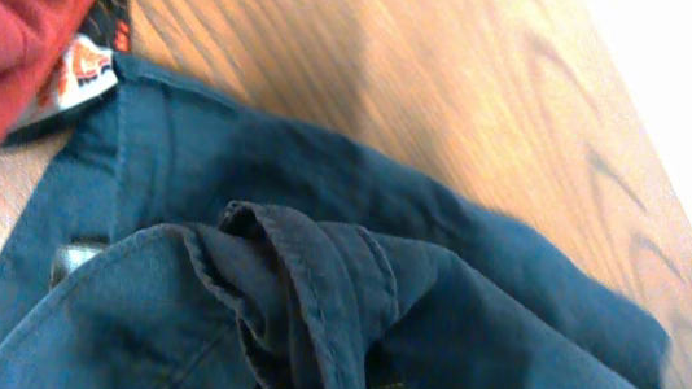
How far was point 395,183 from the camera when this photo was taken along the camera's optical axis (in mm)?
239

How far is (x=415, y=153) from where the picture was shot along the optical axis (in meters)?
0.251

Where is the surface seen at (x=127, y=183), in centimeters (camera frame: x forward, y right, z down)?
(17.0, -9.0, -0.5)

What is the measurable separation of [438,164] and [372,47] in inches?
3.12

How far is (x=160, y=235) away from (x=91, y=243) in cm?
3.3

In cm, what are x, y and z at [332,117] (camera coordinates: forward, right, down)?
(22.3, -0.7, -4.1)

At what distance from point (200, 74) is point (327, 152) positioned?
0.235ft

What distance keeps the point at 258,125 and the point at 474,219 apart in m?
0.149

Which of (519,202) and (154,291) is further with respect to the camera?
(519,202)

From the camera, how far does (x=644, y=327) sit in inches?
14.15

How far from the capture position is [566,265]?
0.311 m

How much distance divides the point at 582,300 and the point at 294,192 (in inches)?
9.49

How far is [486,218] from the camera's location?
0.273 m

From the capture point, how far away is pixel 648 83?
1.262 feet

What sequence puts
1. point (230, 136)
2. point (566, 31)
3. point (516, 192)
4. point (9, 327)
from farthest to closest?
point (566, 31)
point (516, 192)
point (230, 136)
point (9, 327)

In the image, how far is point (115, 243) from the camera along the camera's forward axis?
0.164 meters

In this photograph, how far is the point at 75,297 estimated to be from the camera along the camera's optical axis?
0.151m

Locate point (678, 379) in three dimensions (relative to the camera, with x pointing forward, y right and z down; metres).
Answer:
(0.391, 0.305, 0.170)

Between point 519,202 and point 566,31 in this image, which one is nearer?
point 519,202

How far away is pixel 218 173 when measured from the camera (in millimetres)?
190

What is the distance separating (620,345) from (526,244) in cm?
13.7

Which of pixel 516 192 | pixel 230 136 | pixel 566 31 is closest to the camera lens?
pixel 230 136

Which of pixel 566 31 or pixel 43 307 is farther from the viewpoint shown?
pixel 566 31
